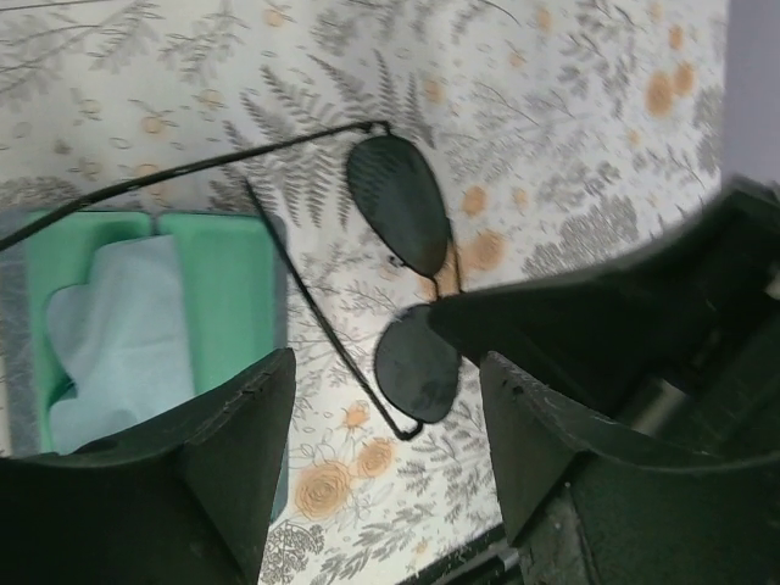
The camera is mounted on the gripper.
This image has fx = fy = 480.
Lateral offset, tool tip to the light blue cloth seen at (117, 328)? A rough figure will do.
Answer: Left: 13cm
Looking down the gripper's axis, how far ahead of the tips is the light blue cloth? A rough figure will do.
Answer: 5cm
